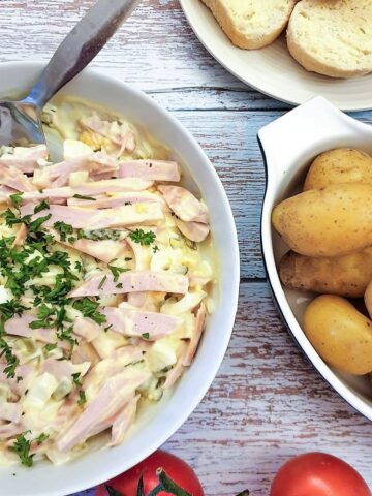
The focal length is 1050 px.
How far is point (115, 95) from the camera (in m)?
0.591
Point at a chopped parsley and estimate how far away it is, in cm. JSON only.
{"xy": [26, 446], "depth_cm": 55.6}
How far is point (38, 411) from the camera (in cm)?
55.2
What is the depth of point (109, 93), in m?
0.591
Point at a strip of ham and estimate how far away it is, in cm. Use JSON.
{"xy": [97, 216], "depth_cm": 56.8}
